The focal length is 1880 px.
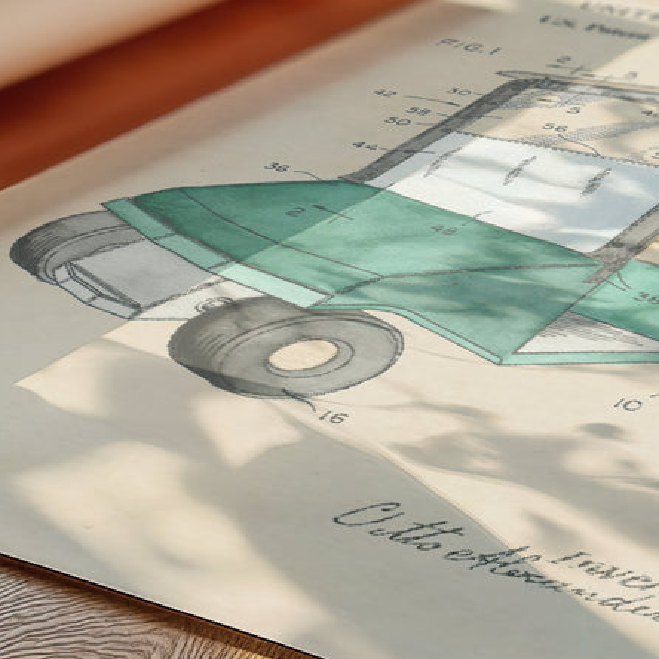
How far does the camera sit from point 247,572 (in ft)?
1.65

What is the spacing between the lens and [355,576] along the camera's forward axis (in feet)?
1.64

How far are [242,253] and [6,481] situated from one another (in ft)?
0.52

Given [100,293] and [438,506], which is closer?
[438,506]

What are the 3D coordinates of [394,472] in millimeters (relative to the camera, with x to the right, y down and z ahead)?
(19, 41, 542)

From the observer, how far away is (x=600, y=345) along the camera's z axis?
607mm

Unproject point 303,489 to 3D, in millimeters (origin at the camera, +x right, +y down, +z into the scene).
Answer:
(-7, 45, 536)

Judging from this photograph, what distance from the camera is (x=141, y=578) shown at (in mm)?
504

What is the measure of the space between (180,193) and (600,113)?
192mm

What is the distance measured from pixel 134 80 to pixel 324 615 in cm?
42

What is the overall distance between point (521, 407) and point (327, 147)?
0.23 metres

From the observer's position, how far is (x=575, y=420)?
565 millimetres

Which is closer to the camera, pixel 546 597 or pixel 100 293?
pixel 546 597

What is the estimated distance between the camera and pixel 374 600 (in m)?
0.49

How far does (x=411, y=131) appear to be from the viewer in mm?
781

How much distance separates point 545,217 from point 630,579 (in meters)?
0.23

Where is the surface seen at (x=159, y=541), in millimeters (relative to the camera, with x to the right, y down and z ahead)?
(-46, 57, 517)

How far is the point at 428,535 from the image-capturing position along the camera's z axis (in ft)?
1.69

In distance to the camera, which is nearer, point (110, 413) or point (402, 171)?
point (110, 413)

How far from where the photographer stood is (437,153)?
2.48 ft

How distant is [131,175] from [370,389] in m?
0.20
